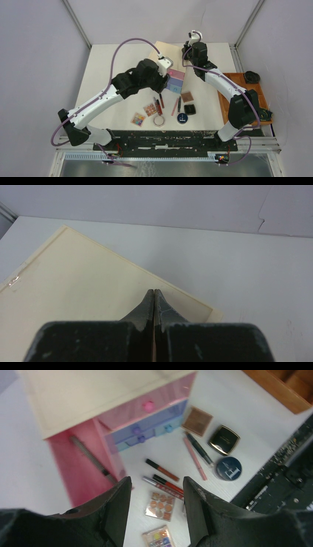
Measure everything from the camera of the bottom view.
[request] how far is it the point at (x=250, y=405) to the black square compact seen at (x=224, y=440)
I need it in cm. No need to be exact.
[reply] Close to 14 cm.
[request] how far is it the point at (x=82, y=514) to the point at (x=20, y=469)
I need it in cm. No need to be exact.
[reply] Close to 53 cm.
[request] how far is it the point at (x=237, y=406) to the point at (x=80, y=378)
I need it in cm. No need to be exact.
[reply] Close to 41 cm.
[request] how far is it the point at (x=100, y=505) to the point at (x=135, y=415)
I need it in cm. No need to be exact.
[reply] Close to 21 cm.
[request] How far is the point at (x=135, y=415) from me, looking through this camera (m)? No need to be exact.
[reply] It's 0.27 m away.
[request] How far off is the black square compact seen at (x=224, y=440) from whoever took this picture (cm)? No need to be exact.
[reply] 42 cm, roughly.
